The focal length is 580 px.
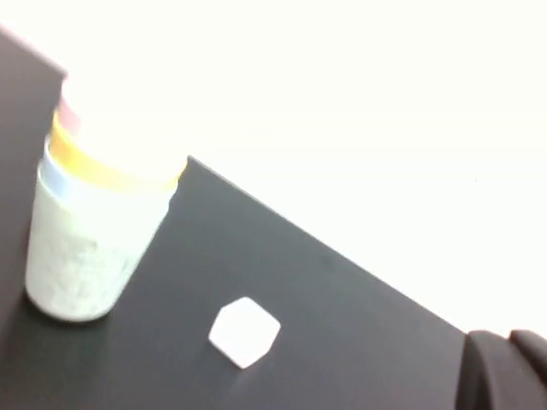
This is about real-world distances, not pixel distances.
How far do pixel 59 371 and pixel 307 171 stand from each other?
36.9 cm

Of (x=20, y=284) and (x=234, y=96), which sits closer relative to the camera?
(x=20, y=284)

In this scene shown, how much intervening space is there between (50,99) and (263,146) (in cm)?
21.5

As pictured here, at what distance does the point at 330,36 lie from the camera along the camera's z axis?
1.801ft

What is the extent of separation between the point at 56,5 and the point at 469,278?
530 mm

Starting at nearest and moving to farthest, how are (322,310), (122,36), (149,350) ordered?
(149,350) < (322,310) < (122,36)

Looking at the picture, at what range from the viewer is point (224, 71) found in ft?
1.99

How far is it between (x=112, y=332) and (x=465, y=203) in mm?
364

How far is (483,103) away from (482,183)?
0.07 metres

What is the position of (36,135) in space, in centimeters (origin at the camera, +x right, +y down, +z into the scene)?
(-19.7, -5.8, 48.4)

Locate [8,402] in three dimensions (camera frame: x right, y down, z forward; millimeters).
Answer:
(-122, 91, 266)

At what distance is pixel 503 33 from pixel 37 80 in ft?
1.43

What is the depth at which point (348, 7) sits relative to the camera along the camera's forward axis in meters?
0.53

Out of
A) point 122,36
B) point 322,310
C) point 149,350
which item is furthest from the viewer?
point 122,36

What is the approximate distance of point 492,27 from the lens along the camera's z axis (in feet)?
1.63

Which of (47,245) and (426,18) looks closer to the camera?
(47,245)

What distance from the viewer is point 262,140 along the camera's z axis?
61.7 cm

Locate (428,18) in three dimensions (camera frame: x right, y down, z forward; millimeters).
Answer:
(136, -163, 512)

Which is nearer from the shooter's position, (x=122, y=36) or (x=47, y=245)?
(x=47, y=245)

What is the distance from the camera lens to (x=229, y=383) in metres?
0.33

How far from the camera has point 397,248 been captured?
593 millimetres

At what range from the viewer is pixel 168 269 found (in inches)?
15.87

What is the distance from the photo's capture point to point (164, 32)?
613 mm
